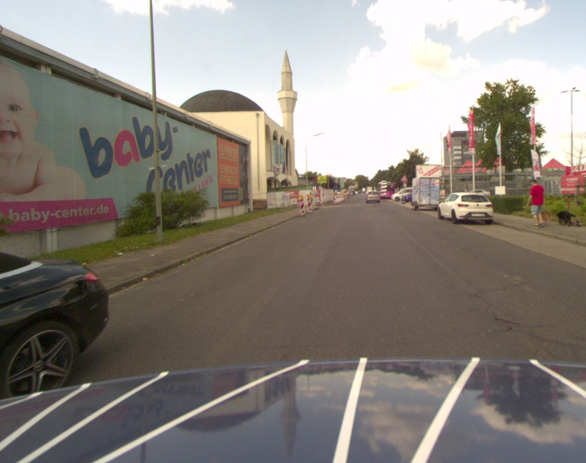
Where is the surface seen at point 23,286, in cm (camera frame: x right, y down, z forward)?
(-216, 42, 339)

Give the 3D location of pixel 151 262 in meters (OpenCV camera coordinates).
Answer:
(-3.46, 0.73, 9.67)

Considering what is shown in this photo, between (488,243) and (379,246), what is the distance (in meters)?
3.51

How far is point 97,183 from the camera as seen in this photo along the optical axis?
17.1 m

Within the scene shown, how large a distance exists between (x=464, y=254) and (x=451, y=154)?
46.3 meters

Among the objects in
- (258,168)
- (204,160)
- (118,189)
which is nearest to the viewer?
(118,189)

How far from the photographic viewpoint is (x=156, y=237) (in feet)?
46.5

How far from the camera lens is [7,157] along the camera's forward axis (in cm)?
1340

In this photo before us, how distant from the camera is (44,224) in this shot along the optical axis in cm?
1482

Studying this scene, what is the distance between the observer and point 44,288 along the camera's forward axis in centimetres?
344

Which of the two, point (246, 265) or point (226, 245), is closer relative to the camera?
point (246, 265)

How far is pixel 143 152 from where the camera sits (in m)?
20.0

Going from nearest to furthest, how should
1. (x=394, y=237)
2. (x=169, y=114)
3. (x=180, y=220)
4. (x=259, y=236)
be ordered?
(x=394, y=237) < (x=259, y=236) < (x=180, y=220) < (x=169, y=114)

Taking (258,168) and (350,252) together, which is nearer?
(350,252)

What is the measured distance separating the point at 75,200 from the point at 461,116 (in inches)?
2456

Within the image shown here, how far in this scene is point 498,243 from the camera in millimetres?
9258

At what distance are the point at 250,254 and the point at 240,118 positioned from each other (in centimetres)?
3550

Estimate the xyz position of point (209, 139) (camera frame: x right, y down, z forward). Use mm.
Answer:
(-6270, -7292, 27541)

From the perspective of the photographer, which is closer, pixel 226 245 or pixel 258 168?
pixel 226 245

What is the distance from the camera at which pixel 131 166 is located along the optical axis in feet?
62.7

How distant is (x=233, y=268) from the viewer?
8.42 m

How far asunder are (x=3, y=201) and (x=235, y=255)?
8644 mm

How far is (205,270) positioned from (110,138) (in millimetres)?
12457
